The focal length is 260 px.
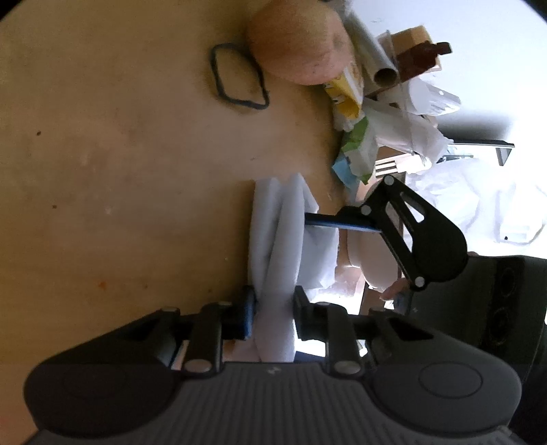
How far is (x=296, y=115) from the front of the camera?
223 mm

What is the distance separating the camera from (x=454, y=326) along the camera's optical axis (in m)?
0.131

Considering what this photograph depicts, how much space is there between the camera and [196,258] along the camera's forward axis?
5.36 inches

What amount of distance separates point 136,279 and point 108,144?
0.205ft

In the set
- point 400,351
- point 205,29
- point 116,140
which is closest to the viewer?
point 400,351

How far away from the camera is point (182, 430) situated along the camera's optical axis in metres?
0.037

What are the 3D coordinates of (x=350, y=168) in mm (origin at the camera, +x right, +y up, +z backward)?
(97, 77, -297)

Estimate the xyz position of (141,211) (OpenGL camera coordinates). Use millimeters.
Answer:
(-61, 9, -106)

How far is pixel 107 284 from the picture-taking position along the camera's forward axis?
92 mm

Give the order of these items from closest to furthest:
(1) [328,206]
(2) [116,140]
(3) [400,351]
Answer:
1. (3) [400,351]
2. (2) [116,140]
3. (1) [328,206]

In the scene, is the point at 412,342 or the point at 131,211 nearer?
the point at 412,342

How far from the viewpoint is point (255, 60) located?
0.168 metres

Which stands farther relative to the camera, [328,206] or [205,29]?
[328,206]

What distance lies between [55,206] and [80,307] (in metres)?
0.042

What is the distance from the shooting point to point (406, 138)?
0.305 meters

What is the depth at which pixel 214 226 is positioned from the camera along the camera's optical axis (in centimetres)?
14.7

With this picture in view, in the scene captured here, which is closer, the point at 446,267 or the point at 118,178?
the point at 118,178

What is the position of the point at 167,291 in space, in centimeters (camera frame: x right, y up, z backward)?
(-5.4, -3.1, -12.0)

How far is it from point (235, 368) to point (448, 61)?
0.977m

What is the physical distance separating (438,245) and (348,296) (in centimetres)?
25.8

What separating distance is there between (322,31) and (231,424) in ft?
0.627

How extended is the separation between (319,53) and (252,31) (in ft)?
0.165

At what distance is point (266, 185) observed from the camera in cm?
15.9
